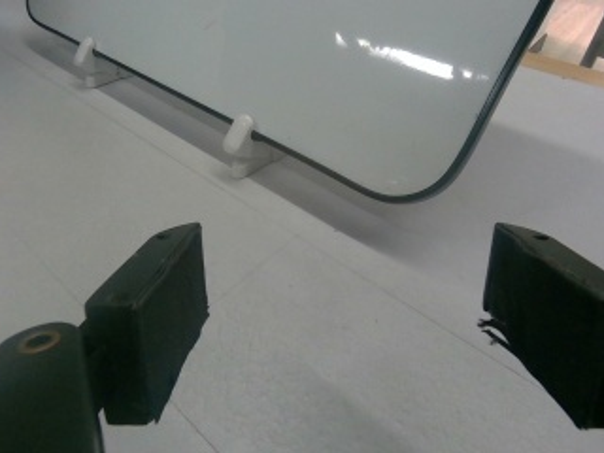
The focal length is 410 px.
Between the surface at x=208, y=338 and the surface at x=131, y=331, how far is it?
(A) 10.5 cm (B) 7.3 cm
(A) 10.5 cm
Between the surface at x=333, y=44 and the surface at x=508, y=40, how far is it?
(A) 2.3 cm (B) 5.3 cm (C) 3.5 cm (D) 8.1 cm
(D) 8.1 cm
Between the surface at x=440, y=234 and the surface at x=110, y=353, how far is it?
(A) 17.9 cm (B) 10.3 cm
(A) 17.9 cm
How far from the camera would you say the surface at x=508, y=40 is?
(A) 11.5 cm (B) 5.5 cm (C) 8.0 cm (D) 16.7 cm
(D) 16.7 cm
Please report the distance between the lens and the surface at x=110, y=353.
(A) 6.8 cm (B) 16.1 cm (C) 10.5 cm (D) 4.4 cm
(A) 6.8 cm
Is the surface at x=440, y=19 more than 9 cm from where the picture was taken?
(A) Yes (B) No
(A) Yes
